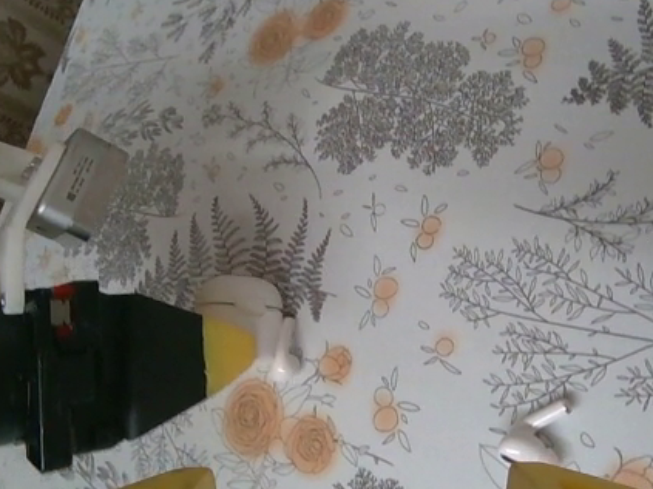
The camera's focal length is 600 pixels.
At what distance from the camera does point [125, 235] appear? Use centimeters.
Around 42.6cm.
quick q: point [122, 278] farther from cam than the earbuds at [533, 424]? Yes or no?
yes
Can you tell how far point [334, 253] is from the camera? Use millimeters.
Maybe 314mm.
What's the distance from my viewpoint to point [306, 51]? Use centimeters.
Estimated at 37.4cm.
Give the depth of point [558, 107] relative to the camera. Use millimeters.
The camera is 266mm from point [558, 107].
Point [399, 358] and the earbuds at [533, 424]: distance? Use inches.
Roughly 2.7in.
